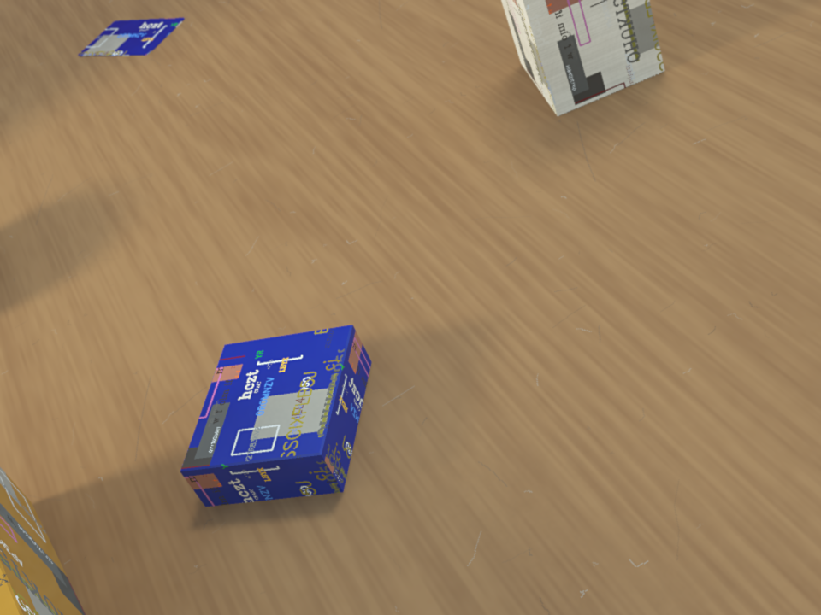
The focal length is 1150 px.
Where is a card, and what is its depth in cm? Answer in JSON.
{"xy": [131, 38], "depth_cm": 96.0}
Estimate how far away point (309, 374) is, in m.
0.527
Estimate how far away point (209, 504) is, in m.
0.523
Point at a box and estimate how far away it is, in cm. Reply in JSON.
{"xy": [280, 418], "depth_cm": 51.1}
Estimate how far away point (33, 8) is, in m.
1.096
